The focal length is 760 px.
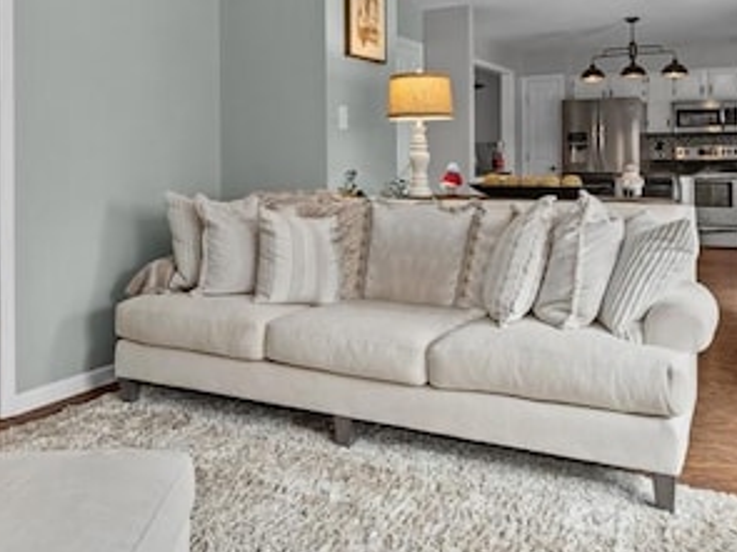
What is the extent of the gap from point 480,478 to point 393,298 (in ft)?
2.87

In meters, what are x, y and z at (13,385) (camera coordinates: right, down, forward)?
(-1.53, 0.46, 3.36)

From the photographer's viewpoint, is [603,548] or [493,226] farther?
[493,226]

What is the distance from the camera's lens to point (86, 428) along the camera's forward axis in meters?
3.13

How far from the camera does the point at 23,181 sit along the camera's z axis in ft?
10.8

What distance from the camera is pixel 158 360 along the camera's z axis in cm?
333

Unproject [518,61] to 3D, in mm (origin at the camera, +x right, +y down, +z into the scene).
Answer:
(1975, -2842, 9681)

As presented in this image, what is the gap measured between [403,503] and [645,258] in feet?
3.76

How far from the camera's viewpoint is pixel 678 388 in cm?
235

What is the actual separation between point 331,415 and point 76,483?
5.07 ft

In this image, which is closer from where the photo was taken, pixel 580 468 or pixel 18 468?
pixel 18 468

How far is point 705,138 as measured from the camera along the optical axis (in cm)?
942

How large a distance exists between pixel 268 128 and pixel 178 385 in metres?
1.60

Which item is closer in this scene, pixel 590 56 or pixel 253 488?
pixel 253 488

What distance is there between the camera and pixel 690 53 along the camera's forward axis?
9.23m

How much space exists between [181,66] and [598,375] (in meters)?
2.81

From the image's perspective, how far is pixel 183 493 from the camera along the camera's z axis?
1.67 m

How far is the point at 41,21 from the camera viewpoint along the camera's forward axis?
10.7ft

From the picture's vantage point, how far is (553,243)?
284cm

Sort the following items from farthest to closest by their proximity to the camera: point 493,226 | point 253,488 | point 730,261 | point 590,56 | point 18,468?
point 590,56, point 730,261, point 493,226, point 253,488, point 18,468

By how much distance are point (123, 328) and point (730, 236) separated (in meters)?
7.62

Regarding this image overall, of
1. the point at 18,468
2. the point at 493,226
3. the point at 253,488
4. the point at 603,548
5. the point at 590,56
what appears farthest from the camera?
the point at 590,56

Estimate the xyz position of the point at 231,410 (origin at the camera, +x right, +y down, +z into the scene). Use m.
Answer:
(-0.58, 0.55, 3.33)
